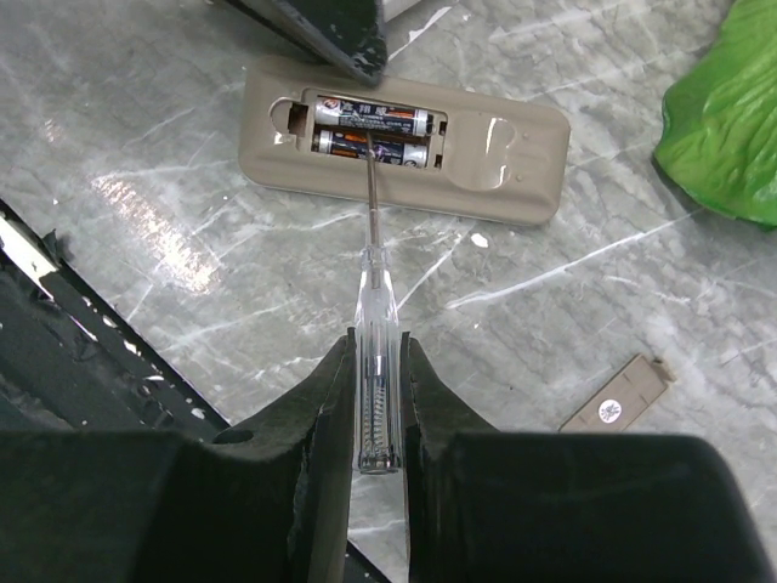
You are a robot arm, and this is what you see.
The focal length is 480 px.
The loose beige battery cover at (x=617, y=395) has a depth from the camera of 22 cm.
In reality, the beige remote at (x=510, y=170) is 5 cm wide.
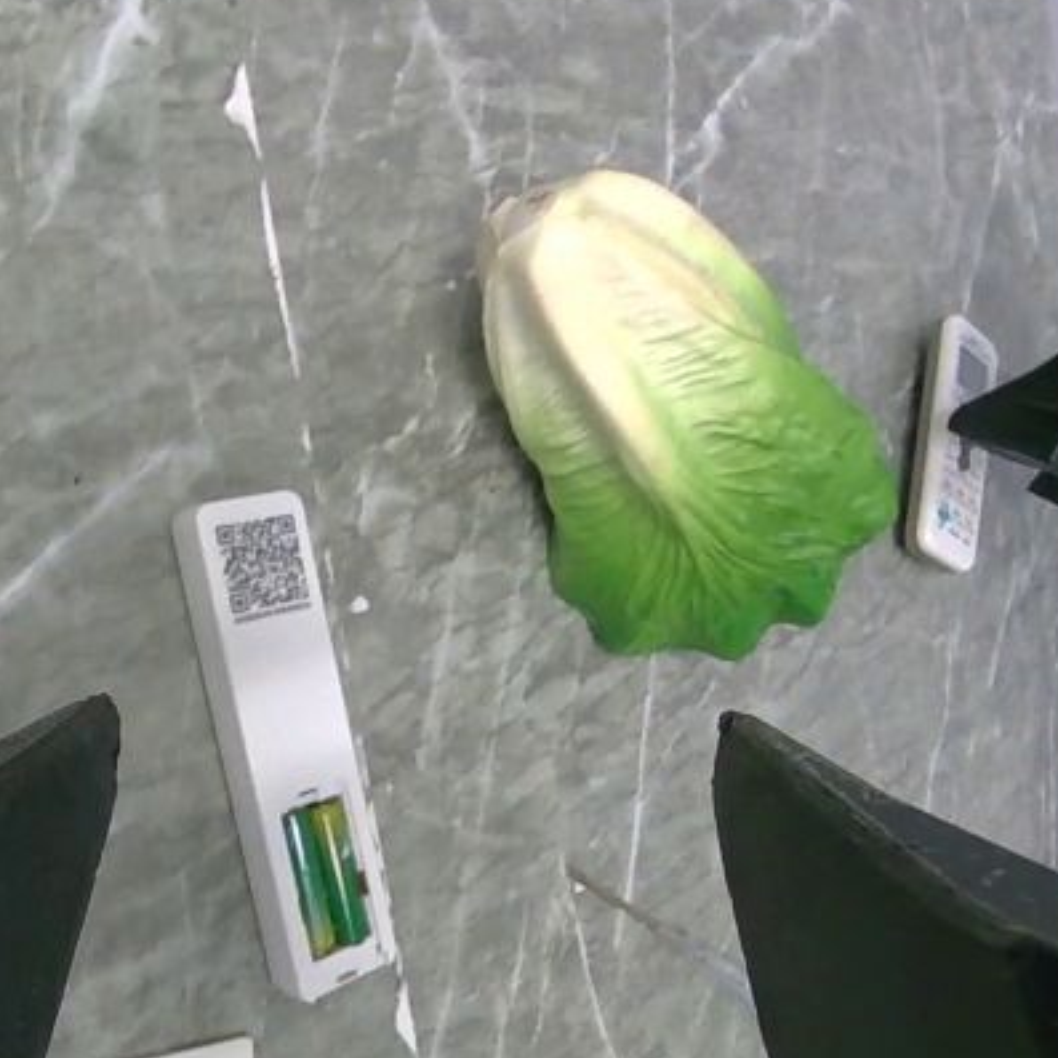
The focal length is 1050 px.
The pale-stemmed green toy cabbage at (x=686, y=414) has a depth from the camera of 33 cm.
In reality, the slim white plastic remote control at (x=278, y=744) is 4 cm wide.
